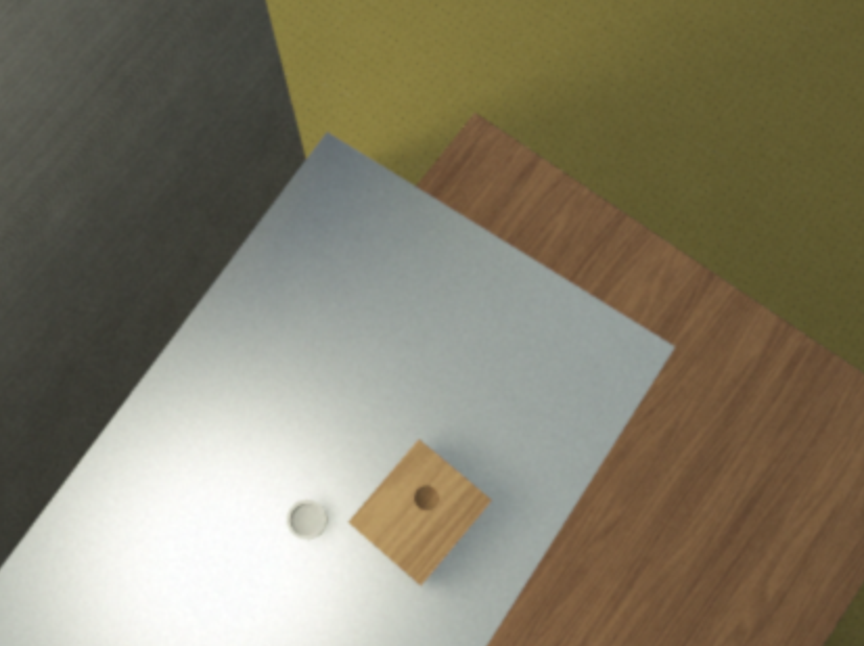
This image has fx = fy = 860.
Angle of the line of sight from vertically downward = 17 degrees
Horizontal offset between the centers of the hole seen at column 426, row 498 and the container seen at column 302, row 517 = 112 millimetres
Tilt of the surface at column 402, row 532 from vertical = 90 degrees
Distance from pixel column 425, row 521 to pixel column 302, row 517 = 130 millimetres
